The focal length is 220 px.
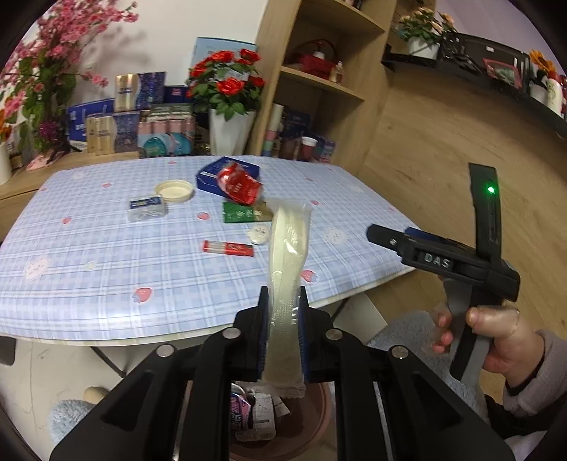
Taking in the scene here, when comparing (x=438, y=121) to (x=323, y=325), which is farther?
(x=438, y=121)

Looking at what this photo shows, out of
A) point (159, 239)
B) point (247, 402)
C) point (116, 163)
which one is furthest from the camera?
point (116, 163)

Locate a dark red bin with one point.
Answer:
(320, 407)

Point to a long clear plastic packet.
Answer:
[289, 248]

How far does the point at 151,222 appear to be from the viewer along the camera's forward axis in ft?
1.187

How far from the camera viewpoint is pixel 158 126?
0.563 metres

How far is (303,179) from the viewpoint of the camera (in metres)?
0.700

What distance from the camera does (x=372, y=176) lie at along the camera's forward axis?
3.112ft

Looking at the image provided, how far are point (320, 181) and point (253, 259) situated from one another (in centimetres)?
46.8

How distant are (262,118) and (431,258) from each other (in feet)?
2.380

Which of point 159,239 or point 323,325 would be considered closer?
point 323,325

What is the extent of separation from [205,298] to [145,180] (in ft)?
1.307

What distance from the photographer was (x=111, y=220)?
333 millimetres

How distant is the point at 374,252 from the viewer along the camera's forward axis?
1.503 feet

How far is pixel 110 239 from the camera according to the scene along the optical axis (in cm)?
29.7

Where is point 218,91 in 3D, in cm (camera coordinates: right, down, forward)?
(-19.4, -44.4, 54.4)

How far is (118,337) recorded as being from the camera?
20.0 centimetres

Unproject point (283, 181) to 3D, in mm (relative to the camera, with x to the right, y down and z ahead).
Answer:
(4, -162, 643)

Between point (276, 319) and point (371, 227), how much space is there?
0.492ft
